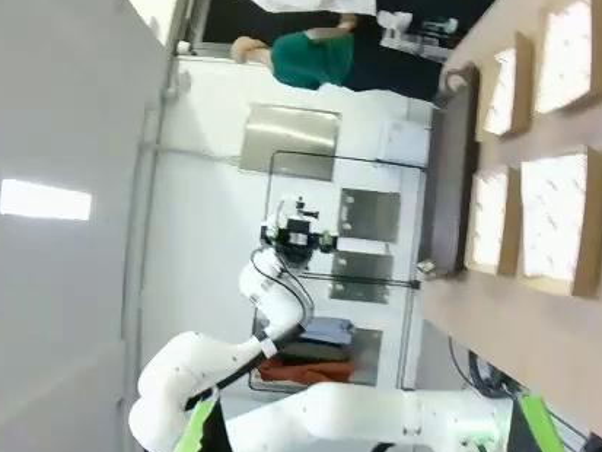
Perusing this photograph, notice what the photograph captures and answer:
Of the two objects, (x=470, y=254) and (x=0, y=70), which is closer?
(x=470, y=254)

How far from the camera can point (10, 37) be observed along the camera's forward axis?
212.0 centimetres

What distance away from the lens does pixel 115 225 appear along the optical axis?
3669 mm

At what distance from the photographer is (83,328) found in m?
3.194

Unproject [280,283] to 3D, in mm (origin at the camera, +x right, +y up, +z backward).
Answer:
(-43, -117, -1077)

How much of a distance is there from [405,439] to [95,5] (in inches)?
119.40

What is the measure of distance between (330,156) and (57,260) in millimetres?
2335

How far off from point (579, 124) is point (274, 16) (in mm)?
4426

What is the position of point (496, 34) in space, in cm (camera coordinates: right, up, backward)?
(31.1, 31.9, -78.6)

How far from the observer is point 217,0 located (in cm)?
454.2

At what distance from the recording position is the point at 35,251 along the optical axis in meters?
2.592

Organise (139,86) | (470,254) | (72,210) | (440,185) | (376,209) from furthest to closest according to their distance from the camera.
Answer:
(376,209), (139,86), (72,210), (440,185), (470,254)

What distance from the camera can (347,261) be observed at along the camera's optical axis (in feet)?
14.030

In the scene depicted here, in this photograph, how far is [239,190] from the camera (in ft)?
14.112

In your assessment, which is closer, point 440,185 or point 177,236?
point 440,185

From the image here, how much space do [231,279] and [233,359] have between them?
3.191m

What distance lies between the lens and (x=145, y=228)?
4192 mm

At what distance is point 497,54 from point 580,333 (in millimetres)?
451

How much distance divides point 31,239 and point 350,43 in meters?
2.036

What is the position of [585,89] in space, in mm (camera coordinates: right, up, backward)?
(270, 137, -449)

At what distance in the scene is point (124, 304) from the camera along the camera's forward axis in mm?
3901

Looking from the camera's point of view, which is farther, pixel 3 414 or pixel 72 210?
pixel 72 210

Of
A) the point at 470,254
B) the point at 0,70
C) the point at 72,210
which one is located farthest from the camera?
the point at 72,210
